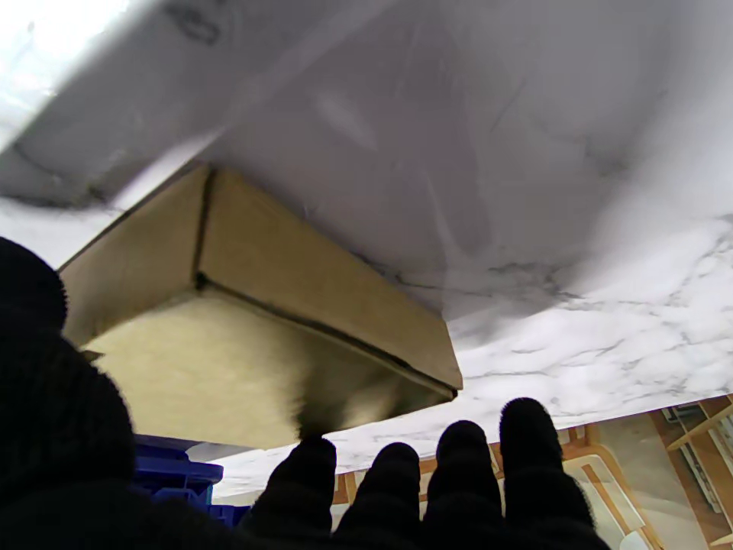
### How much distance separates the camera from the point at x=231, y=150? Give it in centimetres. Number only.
9.0

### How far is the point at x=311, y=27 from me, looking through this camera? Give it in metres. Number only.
0.072

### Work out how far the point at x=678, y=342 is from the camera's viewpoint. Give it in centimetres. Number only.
21.3

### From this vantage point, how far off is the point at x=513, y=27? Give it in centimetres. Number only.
7.5

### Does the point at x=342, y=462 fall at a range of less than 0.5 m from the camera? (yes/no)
yes

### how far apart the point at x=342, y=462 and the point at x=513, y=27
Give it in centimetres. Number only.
40.6

